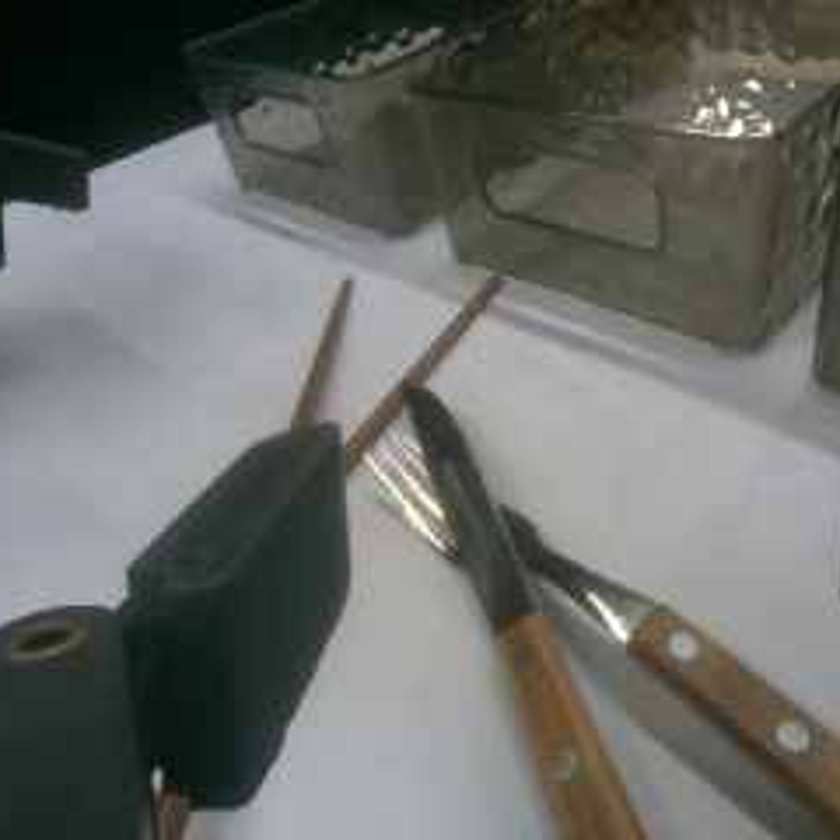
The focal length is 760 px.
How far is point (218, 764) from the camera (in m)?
0.066
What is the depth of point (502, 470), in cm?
23.8
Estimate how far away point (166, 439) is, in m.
0.273
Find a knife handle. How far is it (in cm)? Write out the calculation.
Pixel: (820, 768)
Endpoints: (770, 772), (811, 719)
Span in pixels = sqrt((811 - 770)^2 + (772 - 719)^2) = 67 px
True span ≈ 1.3 cm
Distance from the camera = focal length * true span / span in pixels = 760 * 1.3 / 67 = 14.7 cm
